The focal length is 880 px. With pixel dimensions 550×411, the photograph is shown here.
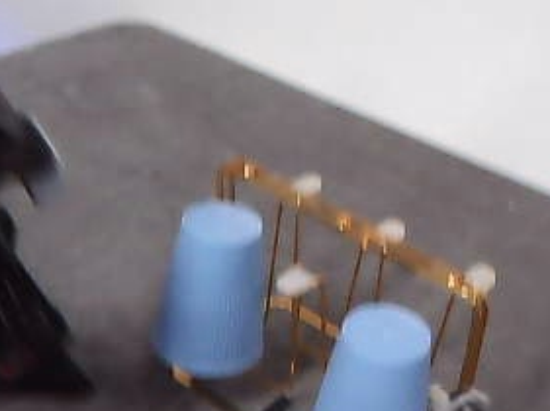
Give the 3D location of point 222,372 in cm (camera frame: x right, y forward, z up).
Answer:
(-3.8, 64.7, -12.2)

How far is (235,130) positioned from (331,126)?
0.377 feet

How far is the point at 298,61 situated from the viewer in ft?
3.686

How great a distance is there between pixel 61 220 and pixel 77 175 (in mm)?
78

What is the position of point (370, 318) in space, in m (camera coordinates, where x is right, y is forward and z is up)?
(0.059, 0.541, -0.070)

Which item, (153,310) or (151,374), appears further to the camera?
(153,310)

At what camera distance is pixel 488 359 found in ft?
2.391

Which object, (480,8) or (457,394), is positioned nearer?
(457,394)

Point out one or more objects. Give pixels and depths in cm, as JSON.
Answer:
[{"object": "rack", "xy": [406, 249], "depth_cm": 56.0}]

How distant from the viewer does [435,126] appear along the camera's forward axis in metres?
1.029

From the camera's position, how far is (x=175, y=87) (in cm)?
110.7

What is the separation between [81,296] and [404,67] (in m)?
0.466

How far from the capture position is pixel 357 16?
103.4cm

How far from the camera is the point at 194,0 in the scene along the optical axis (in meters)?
1.189

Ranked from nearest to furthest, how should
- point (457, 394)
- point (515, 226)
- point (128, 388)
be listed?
point (457, 394)
point (128, 388)
point (515, 226)

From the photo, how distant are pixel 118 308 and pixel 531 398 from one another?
35.2 centimetres

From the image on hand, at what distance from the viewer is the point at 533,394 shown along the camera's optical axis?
0.695 m

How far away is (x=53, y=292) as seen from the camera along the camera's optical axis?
0.775m
